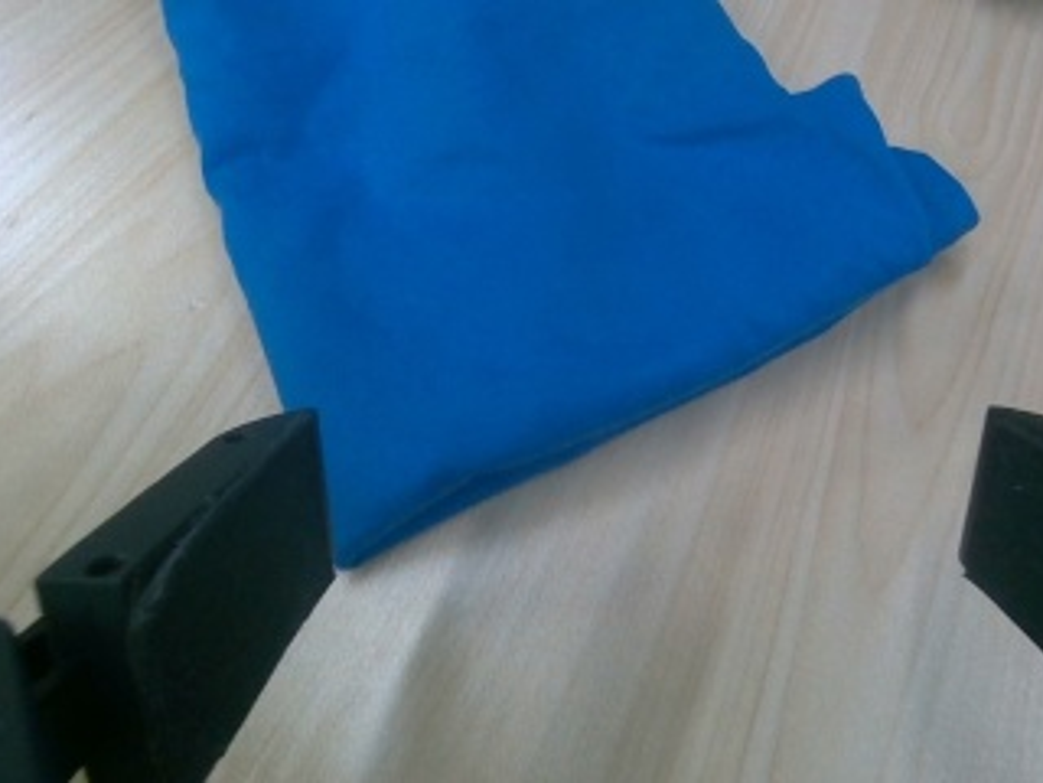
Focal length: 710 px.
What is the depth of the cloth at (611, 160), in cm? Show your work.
Real size ≈ 15.1 cm
Edge pixels: (245, 289), (850, 76)
Apparent size = √((850 − 245)² + (289 − 76)²) = 641 px
Depth = focal length × real size ÷ apparent size = 710 × 15.1 ÷ 641 = 16.7 cm
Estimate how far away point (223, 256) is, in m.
0.172
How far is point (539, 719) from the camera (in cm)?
12.8
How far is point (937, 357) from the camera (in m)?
0.167
